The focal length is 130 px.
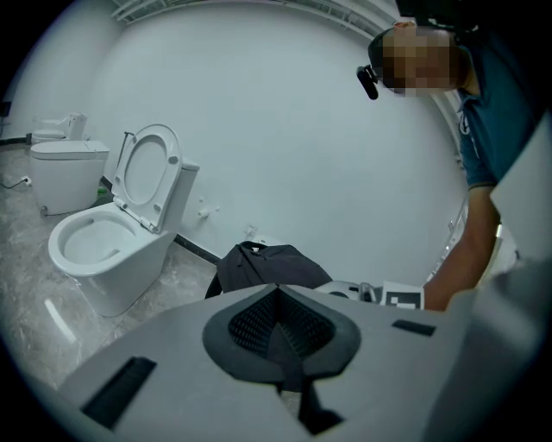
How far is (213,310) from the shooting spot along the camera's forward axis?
0.065m

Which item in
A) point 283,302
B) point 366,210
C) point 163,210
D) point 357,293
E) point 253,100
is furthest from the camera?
point 366,210

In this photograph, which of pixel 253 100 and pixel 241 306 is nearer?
pixel 241 306

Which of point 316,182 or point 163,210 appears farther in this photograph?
point 316,182

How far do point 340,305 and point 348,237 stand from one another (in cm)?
101.1

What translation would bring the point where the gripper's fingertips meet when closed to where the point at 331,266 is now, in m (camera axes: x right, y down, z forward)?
(0.452, 0.334, 0.889)

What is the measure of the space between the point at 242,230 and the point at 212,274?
1.442ft

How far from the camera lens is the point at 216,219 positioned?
3.007 ft

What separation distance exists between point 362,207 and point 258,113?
38.84 inches

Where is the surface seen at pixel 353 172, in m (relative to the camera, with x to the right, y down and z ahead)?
(0.539, -0.331, 0.807)

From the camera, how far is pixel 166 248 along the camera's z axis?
0.582 meters

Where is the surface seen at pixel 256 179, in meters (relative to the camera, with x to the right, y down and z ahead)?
(-0.128, -0.267, 0.833)

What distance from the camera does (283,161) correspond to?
799mm

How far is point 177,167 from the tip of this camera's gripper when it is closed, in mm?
544

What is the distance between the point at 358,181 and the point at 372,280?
3.192 ft

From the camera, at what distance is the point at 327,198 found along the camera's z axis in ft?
2.819

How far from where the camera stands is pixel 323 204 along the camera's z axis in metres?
0.869

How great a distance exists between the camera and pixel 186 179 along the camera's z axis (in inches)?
19.10

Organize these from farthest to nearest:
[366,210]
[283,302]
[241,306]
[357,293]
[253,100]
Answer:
[366,210] → [253,100] → [357,293] → [283,302] → [241,306]

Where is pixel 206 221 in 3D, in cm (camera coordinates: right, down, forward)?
(-52.5, 1.4, 92.1)

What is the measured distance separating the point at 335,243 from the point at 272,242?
52.4 centimetres

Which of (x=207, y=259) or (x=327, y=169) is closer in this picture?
(x=327, y=169)

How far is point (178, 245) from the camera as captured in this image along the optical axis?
97.0 cm

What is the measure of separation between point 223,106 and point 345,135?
0.859 metres

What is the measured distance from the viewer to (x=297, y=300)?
0.081m

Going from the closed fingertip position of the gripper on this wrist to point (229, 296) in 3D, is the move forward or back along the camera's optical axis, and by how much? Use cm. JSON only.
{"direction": "back", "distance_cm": 2.5}

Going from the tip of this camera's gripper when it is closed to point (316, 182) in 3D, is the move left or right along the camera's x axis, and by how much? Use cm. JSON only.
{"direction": "right", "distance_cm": 25.9}
